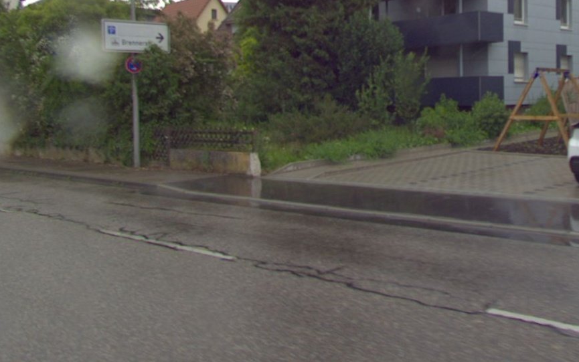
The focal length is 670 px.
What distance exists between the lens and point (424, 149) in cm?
1867

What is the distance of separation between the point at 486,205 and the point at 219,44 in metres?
11.3

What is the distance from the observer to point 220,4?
53.7 m

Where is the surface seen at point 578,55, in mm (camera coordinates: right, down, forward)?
(14770, -6163, 32351)

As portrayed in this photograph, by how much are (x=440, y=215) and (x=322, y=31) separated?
579 inches

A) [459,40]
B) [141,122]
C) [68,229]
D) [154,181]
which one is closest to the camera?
[154,181]

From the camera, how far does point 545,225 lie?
11062 mm

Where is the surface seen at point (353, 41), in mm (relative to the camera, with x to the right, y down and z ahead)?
(2140, -4567, 22107)

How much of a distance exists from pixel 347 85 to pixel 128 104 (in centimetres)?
758

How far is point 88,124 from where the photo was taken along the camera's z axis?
2067cm

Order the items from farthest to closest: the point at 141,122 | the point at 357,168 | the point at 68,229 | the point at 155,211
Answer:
the point at 68,229 → the point at 141,122 → the point at 357,168 → the point at 155,211

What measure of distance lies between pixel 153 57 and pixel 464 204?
13280 mm

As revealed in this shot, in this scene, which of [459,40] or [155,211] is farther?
[459,40]

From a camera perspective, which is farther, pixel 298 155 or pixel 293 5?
pixel 293 5

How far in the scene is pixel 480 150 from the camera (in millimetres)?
18100

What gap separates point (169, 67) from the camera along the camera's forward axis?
18.4 m

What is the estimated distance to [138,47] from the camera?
17861 mm

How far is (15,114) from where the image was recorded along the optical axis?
24679mm

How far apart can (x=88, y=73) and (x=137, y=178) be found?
5.55 metres

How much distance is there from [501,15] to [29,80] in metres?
18.5

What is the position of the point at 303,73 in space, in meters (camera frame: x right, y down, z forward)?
(0.51, -3.66, 23.34)

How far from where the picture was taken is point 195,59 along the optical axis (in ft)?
62.1
